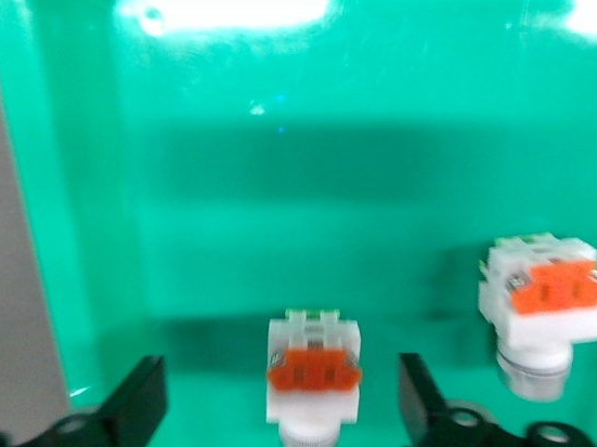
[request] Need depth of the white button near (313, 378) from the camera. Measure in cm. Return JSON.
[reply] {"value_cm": 16.2}
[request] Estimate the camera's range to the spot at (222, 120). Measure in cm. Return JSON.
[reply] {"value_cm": 15.9}
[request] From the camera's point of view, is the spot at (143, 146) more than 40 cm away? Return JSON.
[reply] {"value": false}
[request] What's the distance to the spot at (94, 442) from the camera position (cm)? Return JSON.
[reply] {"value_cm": 10.2}
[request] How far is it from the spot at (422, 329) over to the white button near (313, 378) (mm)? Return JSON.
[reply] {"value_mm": 58}
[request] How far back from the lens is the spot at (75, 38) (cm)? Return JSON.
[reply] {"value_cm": 13.5}
